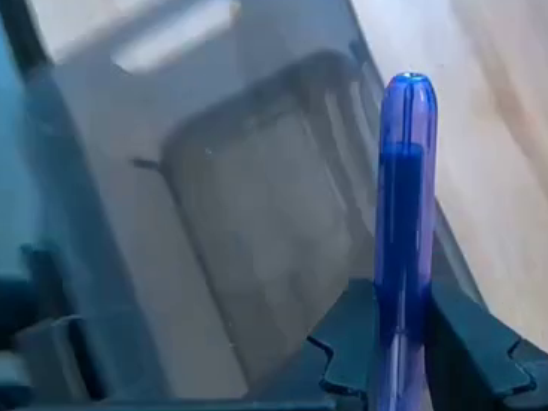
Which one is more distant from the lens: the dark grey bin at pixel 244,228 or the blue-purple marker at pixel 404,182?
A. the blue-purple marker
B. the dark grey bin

B

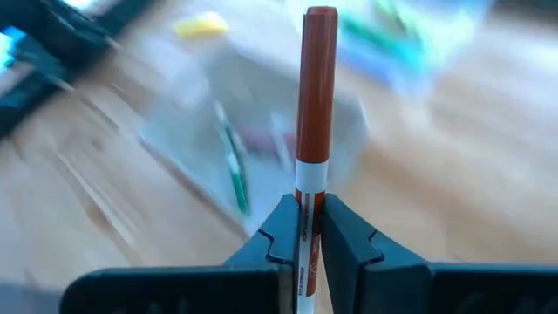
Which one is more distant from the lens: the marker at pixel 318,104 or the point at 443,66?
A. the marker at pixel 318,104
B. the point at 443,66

B

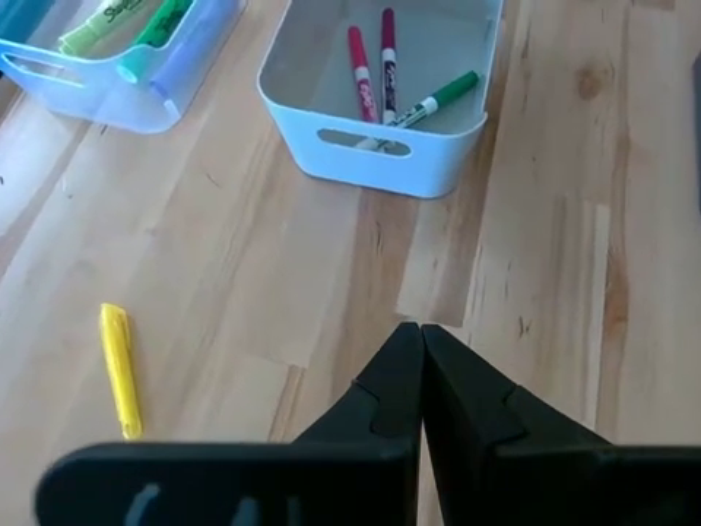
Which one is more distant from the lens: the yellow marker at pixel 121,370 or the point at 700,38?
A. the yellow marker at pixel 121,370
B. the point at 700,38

B

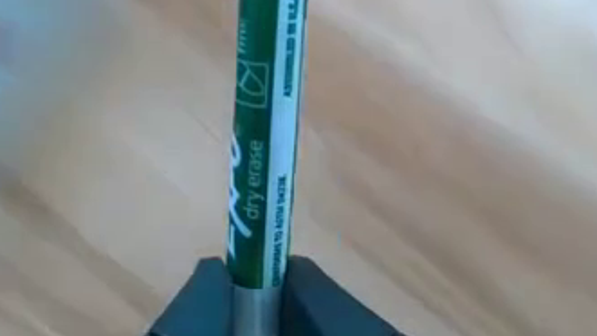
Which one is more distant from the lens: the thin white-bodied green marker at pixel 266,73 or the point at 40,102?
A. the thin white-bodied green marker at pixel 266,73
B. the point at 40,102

B

